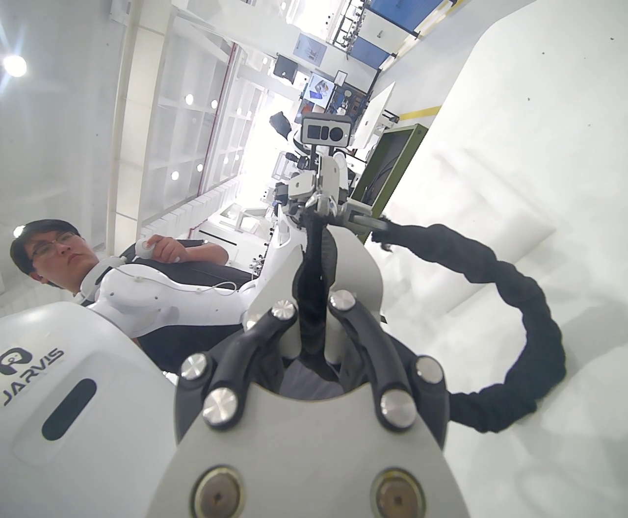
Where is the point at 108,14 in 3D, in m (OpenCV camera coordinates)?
(-2.737, -3.144, 2.704)

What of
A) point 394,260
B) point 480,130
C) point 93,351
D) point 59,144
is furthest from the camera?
point 59,144

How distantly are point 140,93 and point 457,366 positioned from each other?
5.011 m

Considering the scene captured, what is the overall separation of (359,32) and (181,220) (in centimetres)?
540.5

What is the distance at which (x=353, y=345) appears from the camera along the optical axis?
3.13 inches

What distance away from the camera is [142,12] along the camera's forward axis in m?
2.995

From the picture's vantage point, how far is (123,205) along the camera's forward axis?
421.9 cm

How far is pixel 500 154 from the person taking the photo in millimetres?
321

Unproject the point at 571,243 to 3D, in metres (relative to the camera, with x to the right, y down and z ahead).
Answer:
(0.239, -0.007, 0.202)

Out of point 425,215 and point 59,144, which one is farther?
point 59,144

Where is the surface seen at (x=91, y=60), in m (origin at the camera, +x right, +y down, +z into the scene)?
(-2.993, -2.565, 2.808)

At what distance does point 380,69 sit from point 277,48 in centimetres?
219.1

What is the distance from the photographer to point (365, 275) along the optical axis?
10.2cm

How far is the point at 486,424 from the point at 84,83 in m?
4.868

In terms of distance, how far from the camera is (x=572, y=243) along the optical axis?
202 mm

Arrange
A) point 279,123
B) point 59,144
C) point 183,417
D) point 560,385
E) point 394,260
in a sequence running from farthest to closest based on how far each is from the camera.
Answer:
point 59,144 → point 279,123 → point 394,260 → point 560,385 → point 183,417

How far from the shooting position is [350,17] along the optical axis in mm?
4430

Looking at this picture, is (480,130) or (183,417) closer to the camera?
(183,417)

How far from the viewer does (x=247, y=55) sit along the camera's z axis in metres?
5.284

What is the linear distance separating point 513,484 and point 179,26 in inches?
231.81

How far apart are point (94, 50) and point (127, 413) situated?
4.701 m

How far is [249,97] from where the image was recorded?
5716mm

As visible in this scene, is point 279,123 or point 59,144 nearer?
point 279,123
